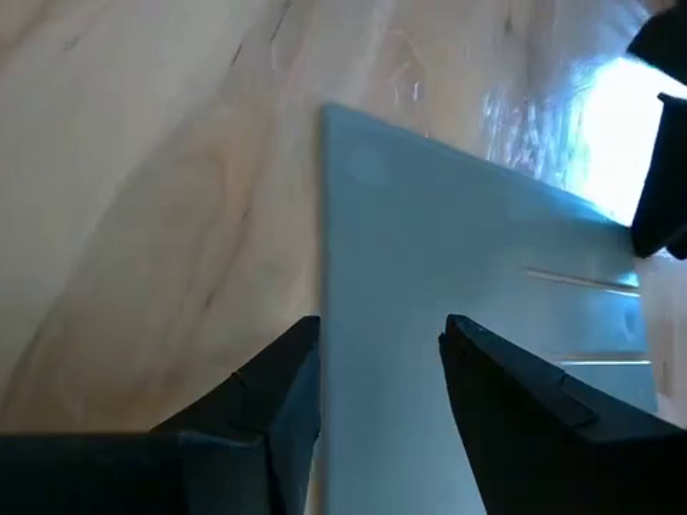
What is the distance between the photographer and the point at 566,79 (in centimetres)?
23.7

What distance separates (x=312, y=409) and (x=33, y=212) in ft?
0.216

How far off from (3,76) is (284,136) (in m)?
0.063

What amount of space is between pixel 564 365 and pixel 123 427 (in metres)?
0.160

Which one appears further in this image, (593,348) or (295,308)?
(593,348)

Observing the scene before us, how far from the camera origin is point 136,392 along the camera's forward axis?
0.304ft

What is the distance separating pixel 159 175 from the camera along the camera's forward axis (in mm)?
104

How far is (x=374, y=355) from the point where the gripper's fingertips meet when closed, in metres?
0.022

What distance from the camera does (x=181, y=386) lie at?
0.322 ft

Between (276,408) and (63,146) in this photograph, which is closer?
(276,408)

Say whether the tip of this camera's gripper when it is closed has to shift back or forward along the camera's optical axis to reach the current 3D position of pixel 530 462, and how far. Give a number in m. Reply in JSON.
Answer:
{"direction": "back", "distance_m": 0.042}

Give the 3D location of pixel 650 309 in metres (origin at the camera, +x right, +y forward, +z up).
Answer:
(0.159, 0.238, -0.027)

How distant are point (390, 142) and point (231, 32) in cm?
5.8

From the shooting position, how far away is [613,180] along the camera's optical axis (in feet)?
0.800

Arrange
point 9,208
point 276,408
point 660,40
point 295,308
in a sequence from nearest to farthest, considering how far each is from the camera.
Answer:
point 276,408 < point 9,208 < point 295,308 < point 660,40

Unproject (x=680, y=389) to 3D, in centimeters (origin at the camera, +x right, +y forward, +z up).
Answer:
(17.7, 24.1, -7.0)

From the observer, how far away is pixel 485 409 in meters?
0.081

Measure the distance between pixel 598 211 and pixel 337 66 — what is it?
0.513 feet

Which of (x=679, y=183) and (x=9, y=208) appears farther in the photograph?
(x=679, y=183)

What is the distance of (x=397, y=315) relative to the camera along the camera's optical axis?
0.137m

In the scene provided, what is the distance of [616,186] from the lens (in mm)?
244

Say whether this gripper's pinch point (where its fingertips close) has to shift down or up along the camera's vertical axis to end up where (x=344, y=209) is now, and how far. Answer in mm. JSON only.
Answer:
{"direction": "up", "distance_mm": 32}

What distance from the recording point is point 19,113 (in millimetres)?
91

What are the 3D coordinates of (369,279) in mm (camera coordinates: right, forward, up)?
(8, 134, -6)

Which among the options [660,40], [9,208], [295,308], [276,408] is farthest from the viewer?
[660,40]

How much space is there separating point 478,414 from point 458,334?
0.63 inches

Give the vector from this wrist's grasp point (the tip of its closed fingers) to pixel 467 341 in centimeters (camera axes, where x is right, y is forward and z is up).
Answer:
(1.3, -2.1, 0.3)
